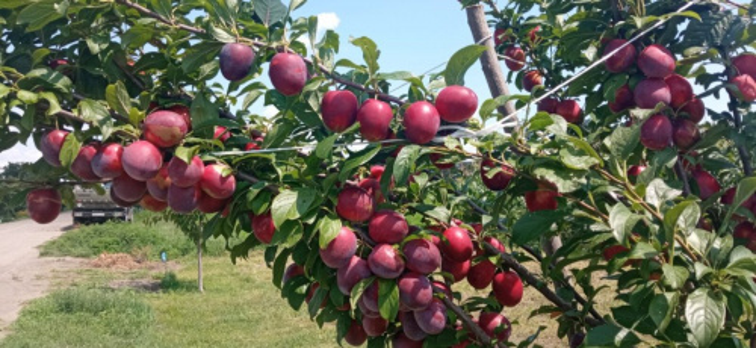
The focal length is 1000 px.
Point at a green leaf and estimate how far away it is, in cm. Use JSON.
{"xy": [534, 226], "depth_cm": 105.7}
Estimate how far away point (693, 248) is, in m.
1.003
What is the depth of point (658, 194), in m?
1.004
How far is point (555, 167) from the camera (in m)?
1.012
